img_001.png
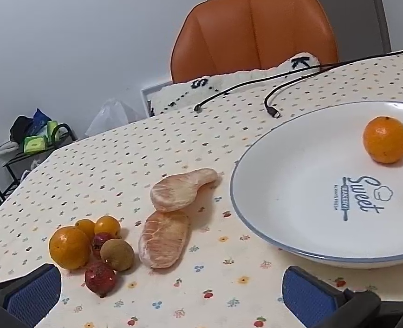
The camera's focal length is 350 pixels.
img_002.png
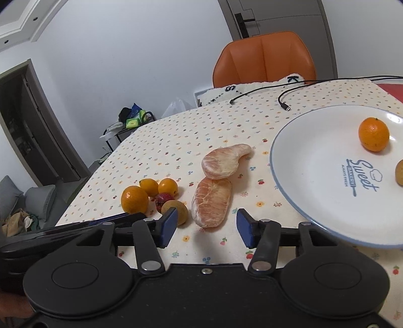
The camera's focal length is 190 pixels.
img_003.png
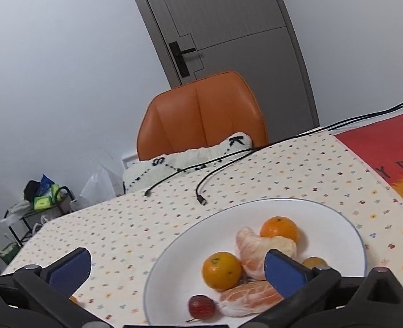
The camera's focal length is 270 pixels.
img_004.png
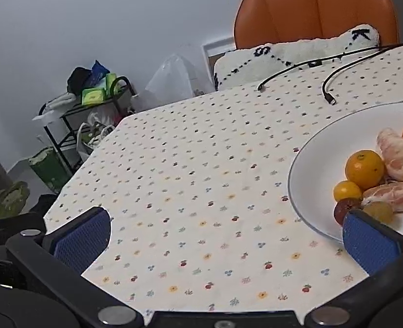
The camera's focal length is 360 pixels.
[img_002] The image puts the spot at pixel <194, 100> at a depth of 1.734 metres.
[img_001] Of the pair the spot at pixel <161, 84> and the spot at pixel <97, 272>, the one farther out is the spot at pixel <161, 84>.
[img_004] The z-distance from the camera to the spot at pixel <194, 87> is 1.809 metres.
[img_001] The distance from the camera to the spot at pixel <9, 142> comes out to 1.893 metres.
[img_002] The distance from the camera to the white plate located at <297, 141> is 0.197 metres.
